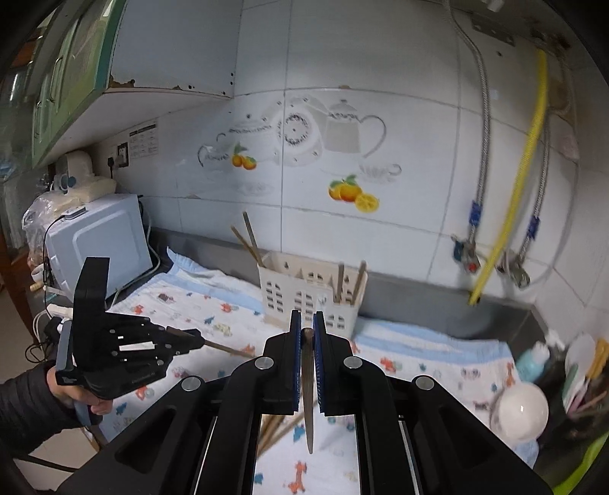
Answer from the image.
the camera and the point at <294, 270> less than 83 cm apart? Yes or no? yes
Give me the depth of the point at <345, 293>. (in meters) Close to 0.446 m.
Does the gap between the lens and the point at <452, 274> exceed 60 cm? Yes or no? no
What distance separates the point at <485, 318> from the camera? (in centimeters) About 40.5 cm.
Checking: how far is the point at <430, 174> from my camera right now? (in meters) About 0.359 m from the camera.
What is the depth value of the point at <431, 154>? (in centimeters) Roughly 34.3 cm from the viewpoint.
